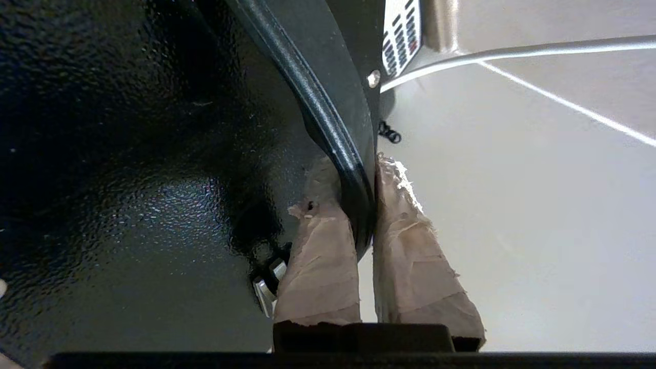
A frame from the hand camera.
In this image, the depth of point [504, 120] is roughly 42.8 centimetres.
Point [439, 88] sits 46.7 centimetres from the camera.
